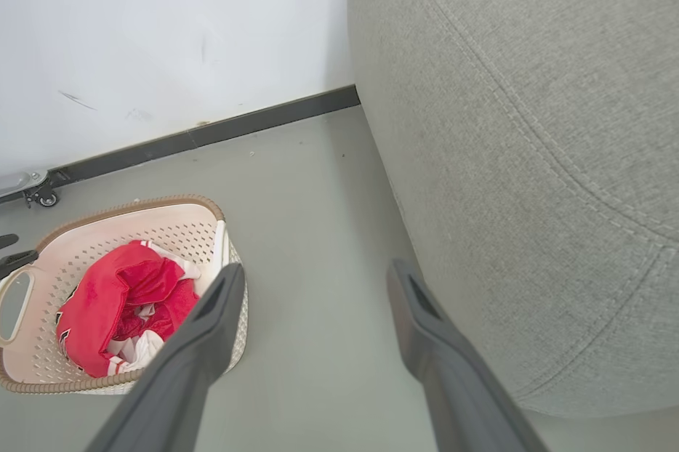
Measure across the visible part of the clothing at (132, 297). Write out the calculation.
Physical span ≈ 19.0 cm
Opposite edges: (78, 365), (169, 253)
Span in the image = √((169 − 78)² + (365 − 253)²) = 144 px
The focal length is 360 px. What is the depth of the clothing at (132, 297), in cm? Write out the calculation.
Distance from the camera = focal length × physical span / span in the image = 360 × 19.0 / 144 = 47.5 cm
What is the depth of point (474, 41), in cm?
22.5
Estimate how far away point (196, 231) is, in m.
0.51
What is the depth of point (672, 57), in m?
0.16
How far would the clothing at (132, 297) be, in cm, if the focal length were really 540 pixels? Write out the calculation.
Distance from the camera = focal length × physical span / span in the image = 540 × 19.0 / 144 = 71.2 cm
